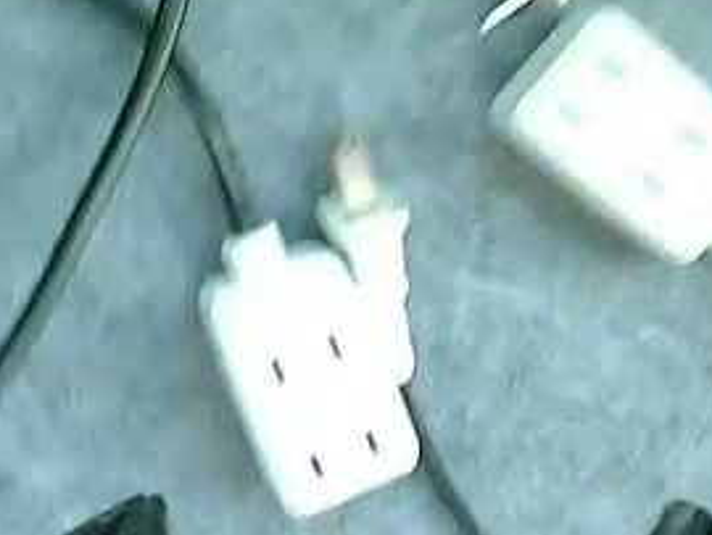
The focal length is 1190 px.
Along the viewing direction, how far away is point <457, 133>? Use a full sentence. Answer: The picture puts point <457, 133> at a depth of 24.1 cm.
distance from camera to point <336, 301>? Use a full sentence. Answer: Point <336, 301> appears at a camera distance of 22.0 cm.
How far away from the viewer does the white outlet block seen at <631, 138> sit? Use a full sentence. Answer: The picture puts the white outlet block seen at <631, 138> at a depth of 22.5 cm.
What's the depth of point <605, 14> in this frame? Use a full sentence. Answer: The camera sees point <605, 14> at a depth of 22.2 cm.
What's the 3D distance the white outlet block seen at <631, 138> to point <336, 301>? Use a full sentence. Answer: The actual distance between the white outlet block seen at <631, 138> and point <336, 301> is close to 6.2 cm.
